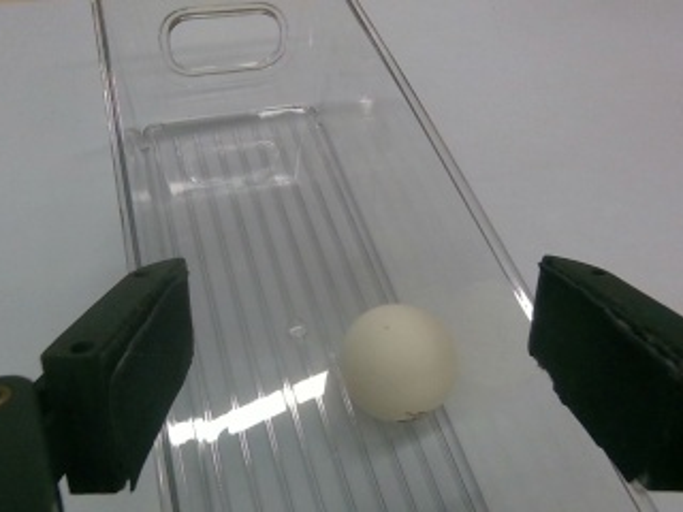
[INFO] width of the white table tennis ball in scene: 4 cm
